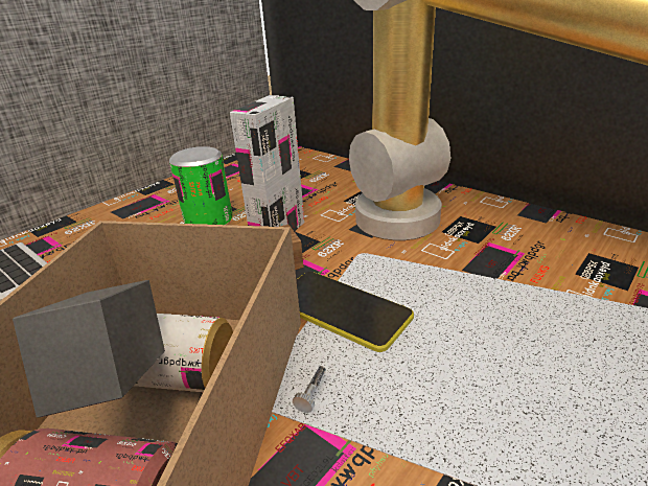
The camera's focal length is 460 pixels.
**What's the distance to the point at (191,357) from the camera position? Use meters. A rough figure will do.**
It's roughly 0.39 m from the lens.

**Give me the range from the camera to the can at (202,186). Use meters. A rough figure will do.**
0.66 m or so.

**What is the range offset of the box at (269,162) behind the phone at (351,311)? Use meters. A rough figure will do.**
Something like 0.09 m.

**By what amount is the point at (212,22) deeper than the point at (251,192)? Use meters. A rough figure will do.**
Estimated 0.26 m.

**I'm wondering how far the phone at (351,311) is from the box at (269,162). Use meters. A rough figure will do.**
That's roughly 0.22 m.

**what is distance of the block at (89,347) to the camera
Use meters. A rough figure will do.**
Estimated at 0.29 m.

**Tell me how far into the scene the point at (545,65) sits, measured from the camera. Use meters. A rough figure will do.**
Somewhere near 0.66 m.

